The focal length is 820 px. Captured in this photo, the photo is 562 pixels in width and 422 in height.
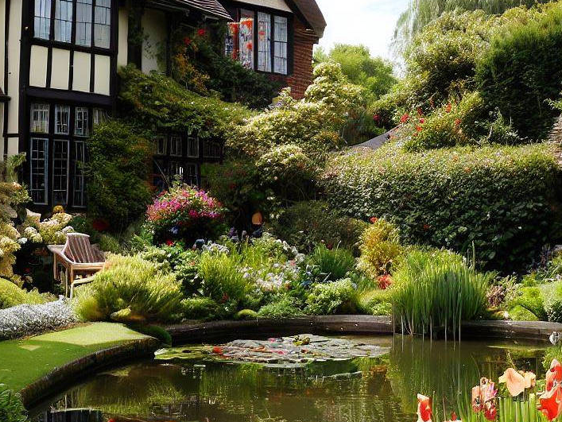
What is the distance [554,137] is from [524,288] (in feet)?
19.6

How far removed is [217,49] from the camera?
21666mm

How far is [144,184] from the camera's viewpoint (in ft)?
59.2

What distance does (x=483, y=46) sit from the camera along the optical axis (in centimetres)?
2268

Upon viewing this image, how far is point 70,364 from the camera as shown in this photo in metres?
8.74

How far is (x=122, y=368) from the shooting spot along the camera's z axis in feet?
31.9

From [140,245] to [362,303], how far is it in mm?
4489

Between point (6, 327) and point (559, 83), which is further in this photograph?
point (559, 83)

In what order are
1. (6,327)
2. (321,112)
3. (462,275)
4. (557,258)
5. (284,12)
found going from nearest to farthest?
1. (6,327)
2. (462,275)
3. (557,258)
4. (321,112)
5. (284,12)

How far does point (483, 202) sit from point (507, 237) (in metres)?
0.84

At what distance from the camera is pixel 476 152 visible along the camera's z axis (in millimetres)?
16840

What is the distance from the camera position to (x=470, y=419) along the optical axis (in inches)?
142

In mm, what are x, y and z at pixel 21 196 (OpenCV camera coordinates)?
(-4856, -264, 15622)

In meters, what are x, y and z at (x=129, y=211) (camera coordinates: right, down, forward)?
(-3.25, 0.00, 17.85)

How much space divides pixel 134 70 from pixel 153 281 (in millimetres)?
8444

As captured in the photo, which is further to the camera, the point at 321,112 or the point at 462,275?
the point at 321,112

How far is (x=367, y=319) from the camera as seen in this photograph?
12843 millimetres

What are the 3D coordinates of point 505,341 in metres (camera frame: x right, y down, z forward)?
(3.32, 1.92, 11.98)

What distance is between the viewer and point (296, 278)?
1405 centimetres

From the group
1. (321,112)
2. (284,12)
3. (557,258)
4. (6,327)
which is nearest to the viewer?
(6,327)

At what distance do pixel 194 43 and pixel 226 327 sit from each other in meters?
10.4

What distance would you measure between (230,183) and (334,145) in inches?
125

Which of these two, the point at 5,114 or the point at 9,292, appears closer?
the point at 9,292
